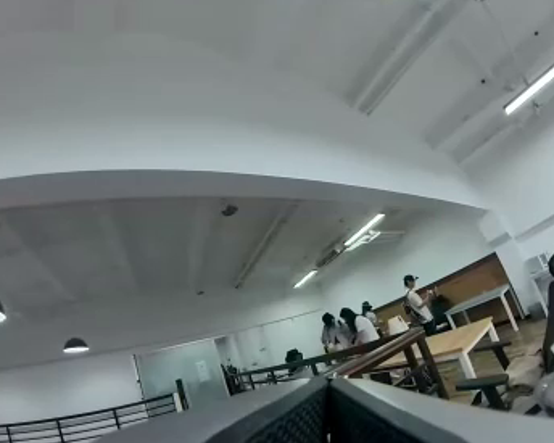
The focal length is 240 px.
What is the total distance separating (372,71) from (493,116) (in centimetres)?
229.3

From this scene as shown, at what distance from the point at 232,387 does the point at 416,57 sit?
24.844 ft

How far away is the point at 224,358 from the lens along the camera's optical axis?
563.3cm

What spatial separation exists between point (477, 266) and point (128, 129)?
5.451 meters

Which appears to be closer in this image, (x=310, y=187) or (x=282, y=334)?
(x=310, y=187)

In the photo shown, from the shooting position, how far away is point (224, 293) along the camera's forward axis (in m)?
6.198

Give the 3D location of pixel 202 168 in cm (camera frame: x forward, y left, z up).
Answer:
(137.0, 41.6, 29.8)

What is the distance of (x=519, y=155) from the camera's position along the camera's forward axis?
9.482 feet

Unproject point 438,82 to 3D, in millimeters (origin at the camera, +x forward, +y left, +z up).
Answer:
(2629, -2019, 1918)

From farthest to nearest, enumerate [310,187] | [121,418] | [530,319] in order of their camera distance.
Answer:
[121,418] > [530,319] > [310,187]

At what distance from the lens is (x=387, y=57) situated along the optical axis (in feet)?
7.871

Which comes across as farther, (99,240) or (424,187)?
(99,240)

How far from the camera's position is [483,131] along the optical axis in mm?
3188

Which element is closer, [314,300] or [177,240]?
[177,240]

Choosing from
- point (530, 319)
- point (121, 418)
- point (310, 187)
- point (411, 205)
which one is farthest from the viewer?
point (121, 418)

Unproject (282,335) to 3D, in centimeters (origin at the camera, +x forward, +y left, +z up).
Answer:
(567.0, -8.1, -284.0)

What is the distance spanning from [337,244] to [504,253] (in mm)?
3553

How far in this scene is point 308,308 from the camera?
6.388 meters

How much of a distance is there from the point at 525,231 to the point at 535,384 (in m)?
3.810

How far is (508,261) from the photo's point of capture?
3145mm

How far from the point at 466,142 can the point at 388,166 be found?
7.992 feet

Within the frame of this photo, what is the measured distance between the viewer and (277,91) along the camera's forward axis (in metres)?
2.201

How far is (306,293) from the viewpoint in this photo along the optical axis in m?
6.677
